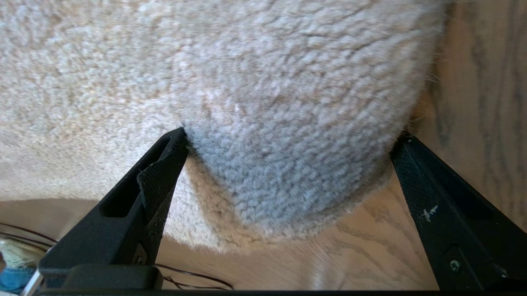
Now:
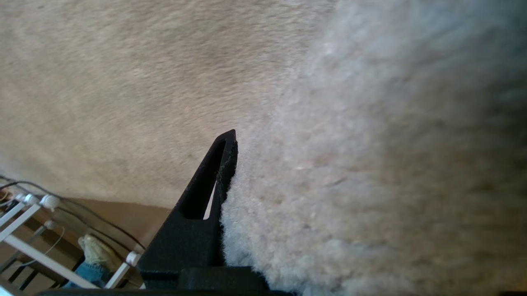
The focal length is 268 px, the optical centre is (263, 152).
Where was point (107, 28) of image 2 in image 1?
out of view
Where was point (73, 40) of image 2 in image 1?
out of view
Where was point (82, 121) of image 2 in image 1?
out of view
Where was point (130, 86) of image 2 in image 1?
out of view
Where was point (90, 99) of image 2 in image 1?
out of view
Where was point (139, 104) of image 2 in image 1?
out of view
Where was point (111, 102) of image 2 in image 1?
out of view
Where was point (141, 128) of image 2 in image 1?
out of view
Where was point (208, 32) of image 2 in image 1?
out of view
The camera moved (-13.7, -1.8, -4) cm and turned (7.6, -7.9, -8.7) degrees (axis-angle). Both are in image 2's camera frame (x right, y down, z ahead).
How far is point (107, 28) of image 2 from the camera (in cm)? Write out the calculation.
Same point in image 1: out of view, so can't triangulate
Estimated depth ≈ 21.0 cm
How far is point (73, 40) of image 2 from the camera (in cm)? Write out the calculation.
Same point in image 1: out of view, so can't triangulate
Estimated depth ≈ 24.2 cm
